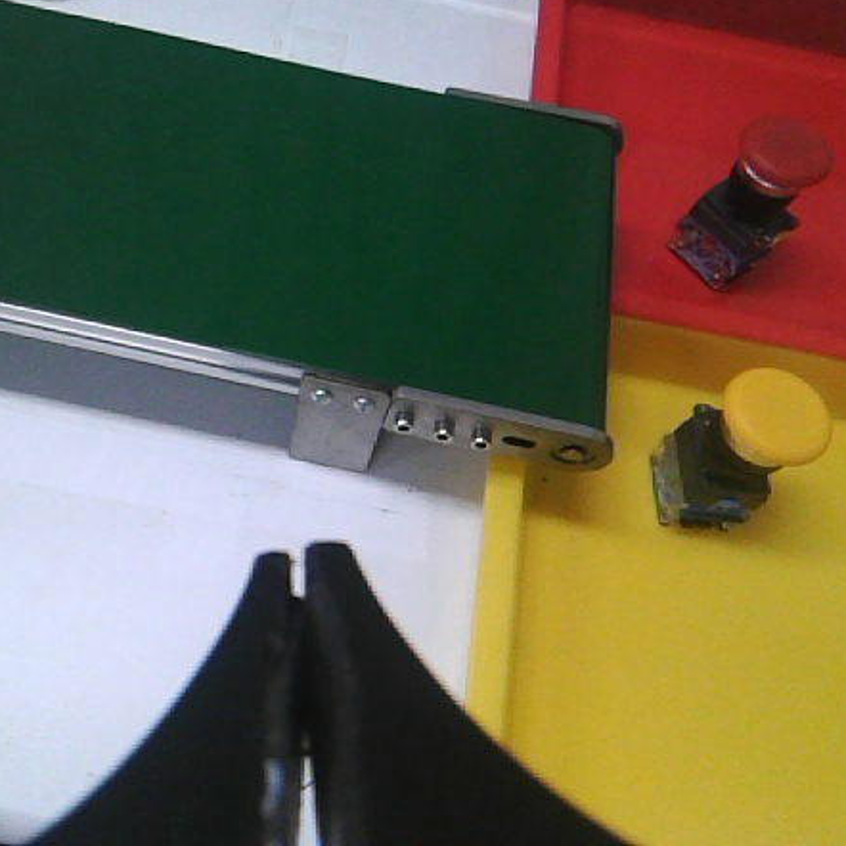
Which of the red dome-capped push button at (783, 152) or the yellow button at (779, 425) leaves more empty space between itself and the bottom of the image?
the red dome-capped push button

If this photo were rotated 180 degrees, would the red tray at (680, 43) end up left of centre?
yes

